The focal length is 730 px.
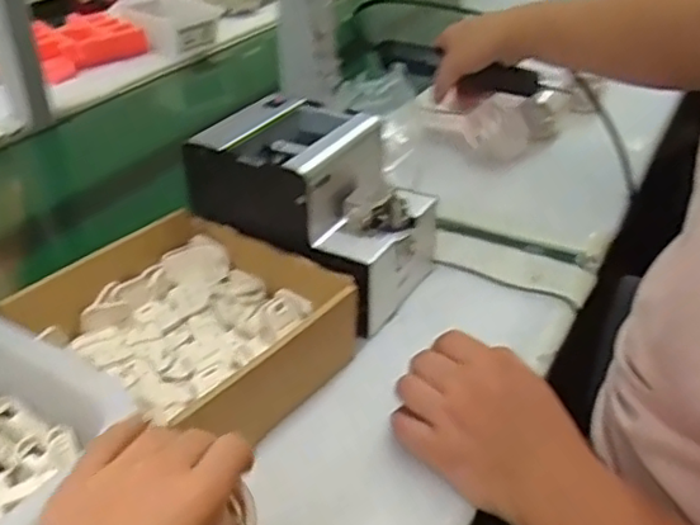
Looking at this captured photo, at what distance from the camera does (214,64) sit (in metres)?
1.250

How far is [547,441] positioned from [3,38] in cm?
83.9

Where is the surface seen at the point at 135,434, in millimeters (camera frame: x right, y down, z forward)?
(-100, 80, 340)

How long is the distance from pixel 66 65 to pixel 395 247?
2.425 feet

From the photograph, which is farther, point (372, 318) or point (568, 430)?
point (372, 318)

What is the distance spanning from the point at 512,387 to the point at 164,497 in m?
0.251

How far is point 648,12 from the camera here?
0.642 m

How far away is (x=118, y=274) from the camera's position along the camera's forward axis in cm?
60.2

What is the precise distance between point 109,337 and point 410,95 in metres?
0.449

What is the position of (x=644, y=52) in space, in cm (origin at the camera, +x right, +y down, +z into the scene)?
(27.5, -19.6, 68.0)

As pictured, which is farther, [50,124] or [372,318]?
[50,124]

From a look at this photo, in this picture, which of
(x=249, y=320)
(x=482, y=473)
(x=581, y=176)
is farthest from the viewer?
(x=581, y=176)

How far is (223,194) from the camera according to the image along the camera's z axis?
23.65 inches

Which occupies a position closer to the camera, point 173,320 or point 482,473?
point 482,473

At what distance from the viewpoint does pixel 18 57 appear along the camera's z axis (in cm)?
93.7

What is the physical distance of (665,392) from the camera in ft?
1.468

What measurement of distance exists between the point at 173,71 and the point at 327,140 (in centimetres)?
70.8

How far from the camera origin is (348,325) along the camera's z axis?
1.862 ft

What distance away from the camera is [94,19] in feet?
4.000

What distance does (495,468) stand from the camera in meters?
0.452

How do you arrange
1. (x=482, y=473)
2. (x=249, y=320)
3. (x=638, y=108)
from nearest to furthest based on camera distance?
(x=482, y=473) < (x=249, y=320) < (x=638, y=108)

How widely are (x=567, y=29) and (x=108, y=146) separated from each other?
2.773 feet

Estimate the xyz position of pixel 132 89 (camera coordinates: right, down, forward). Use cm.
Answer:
(-36.5, -29.1, 122.4)
